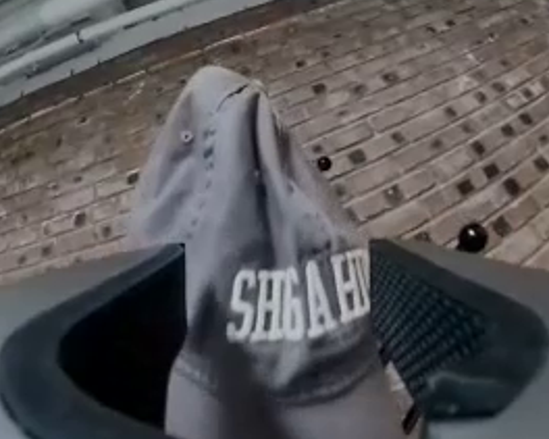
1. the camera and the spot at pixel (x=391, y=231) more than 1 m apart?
no
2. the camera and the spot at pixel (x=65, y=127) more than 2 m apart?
no
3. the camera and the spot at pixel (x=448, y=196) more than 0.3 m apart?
yes
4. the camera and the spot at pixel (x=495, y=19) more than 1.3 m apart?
no
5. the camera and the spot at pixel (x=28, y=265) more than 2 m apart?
no
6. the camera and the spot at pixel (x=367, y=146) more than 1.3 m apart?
no
